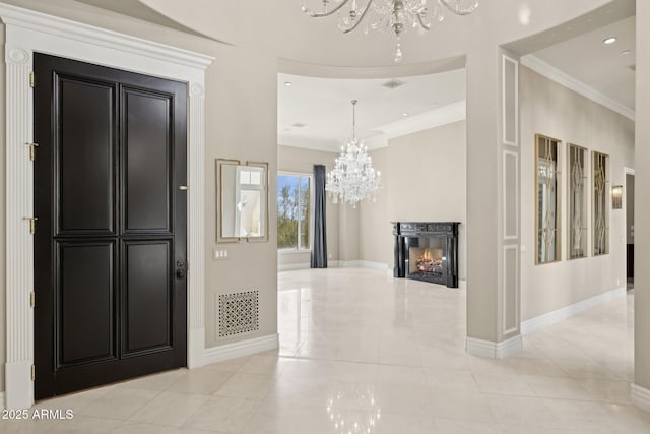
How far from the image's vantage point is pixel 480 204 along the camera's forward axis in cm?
424

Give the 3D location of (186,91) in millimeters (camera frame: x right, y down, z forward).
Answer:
(-1350, -1216, 3830)

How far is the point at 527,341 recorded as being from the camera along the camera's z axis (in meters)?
4.70

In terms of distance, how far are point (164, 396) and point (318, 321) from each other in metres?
2.67

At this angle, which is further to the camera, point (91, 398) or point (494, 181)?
point (494, 181)

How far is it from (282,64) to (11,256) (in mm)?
3194

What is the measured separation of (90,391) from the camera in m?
3.29

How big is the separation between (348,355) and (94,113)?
3.34m

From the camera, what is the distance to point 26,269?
3043mm

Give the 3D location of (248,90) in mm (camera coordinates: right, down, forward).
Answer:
(-820, -1347, 4207)

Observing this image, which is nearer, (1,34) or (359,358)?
(1,34)

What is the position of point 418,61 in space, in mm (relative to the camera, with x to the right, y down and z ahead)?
(1082, -1790, 4531)

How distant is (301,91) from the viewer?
6.92 m

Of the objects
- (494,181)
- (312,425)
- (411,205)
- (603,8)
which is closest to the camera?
(312,425)

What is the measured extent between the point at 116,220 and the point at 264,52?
2329 mm

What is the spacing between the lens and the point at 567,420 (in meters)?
2.83

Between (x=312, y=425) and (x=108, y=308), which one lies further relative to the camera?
(x=108, y=308)

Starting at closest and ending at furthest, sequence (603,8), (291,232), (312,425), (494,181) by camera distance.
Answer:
(312,425) → (603,8) → (494,181) → (291,232)

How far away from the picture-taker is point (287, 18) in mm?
4383

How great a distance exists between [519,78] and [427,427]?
4.06m

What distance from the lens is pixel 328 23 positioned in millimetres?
4535

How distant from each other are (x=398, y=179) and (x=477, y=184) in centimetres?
574

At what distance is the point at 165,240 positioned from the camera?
12.2 feet
